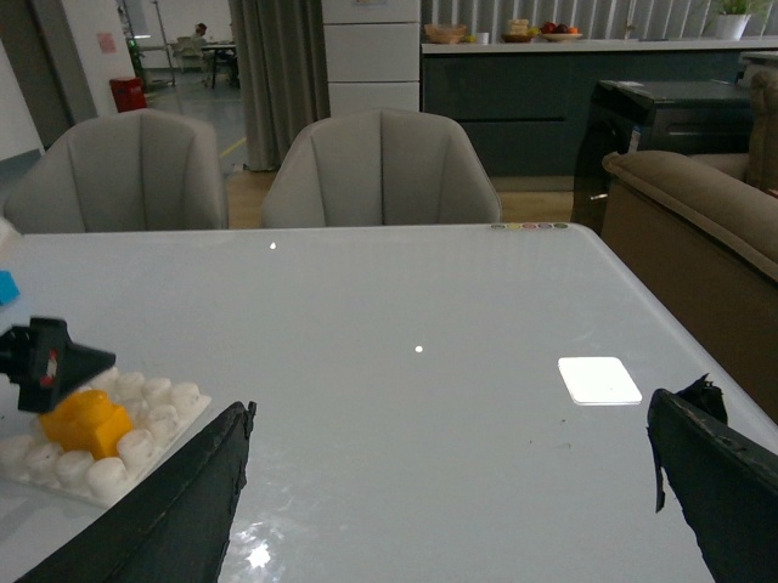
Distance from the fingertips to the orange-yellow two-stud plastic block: 38cm.
